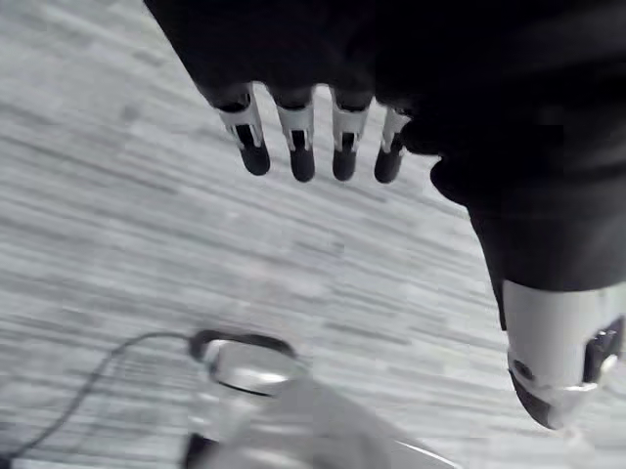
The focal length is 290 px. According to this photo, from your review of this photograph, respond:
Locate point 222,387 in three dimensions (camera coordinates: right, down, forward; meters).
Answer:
(-0.175, 0.248, 0.510)

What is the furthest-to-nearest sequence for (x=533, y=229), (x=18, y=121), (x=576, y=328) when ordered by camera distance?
(x=18, y=121) → (x=576, y=328) → (x=533, y=229)

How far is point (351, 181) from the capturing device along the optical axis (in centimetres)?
68.1

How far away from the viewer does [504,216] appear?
2.75 inches

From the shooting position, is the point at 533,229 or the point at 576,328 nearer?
the point at 533,229

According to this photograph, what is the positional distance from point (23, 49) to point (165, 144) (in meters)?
0.278

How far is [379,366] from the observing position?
0.647 metres

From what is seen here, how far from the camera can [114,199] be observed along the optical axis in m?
0.509

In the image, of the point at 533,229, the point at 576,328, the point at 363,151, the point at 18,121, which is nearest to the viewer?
the point at 533,229

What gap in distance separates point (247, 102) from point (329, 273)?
0.533 m

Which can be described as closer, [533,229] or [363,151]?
[533,229]

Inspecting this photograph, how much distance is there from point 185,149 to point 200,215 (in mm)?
132

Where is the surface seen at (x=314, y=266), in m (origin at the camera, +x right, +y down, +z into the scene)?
(-0.018, 0.045, 0.623)

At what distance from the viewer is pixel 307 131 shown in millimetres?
146

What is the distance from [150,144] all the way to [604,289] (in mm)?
642

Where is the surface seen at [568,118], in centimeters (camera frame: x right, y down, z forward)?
(4.9, -2.5, 5.8)

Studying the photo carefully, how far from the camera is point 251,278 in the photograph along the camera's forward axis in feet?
1.881

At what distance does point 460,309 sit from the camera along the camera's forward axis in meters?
0.738

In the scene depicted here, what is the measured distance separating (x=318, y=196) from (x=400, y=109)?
58.3cm

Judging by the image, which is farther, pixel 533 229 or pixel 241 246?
pixel 241 246

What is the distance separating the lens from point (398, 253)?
698 mm

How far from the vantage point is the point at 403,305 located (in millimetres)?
686

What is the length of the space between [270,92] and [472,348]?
823 millimetres
